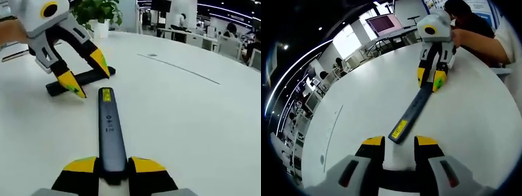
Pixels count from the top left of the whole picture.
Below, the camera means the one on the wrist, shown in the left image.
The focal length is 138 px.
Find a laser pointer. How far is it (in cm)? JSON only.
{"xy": [110, 126], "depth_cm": 14.9}
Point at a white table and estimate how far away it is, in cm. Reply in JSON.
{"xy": [203, 132], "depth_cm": 14.8}
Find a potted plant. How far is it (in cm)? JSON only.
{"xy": [98, 12], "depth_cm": 68.4}
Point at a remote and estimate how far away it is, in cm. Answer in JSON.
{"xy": [83, 79], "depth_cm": 25.8}
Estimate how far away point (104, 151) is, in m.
0.124
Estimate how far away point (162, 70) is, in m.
0.337
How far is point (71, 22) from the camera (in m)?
0.197
